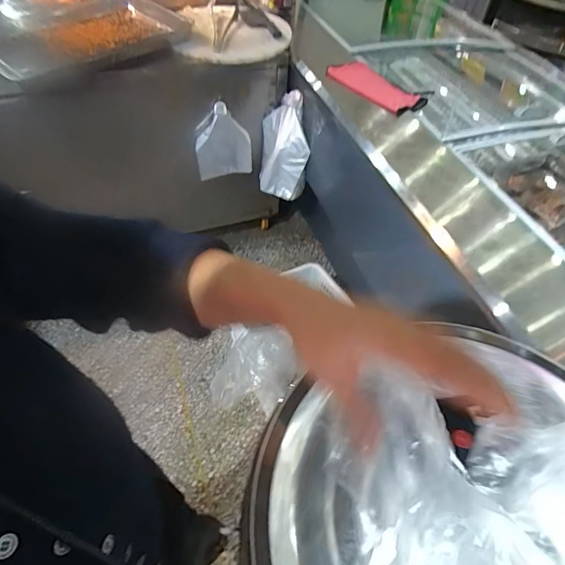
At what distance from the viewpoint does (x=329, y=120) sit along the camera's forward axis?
1226 millimetres

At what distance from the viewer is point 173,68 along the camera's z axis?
4.375ft

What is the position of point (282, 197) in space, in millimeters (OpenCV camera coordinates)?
(1, -318, 1534)

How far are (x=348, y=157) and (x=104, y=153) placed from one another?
82.1cm

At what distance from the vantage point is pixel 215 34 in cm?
139.3

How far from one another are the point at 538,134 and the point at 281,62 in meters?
0.820

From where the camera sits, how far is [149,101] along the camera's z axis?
136.6 centimetres

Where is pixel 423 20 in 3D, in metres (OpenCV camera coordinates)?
(0.679, -1.259, 1.982)

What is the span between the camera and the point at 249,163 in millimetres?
1547

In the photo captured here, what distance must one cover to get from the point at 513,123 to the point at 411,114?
28.7cm

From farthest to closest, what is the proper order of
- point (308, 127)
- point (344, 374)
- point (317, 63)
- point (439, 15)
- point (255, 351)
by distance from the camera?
point (439, 15), point (317, 63), point (308, 127), point (255, 351), point (344, 374)

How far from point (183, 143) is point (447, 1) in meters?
1.534

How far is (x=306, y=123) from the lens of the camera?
4.563 ft

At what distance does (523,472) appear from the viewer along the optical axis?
387 millimetres

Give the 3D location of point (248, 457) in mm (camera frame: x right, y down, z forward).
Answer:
(-111, 568, 1337)

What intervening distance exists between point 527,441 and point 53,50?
1.577m

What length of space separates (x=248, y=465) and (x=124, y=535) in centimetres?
112.1

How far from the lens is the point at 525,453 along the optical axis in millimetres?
395

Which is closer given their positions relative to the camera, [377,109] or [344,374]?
[344,374]

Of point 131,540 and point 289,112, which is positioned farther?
point 289,112

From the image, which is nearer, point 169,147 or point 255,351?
point 255,351

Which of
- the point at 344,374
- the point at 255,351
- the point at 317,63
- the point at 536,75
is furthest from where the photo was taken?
the point at 536,75

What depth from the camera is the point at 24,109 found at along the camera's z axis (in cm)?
122.8
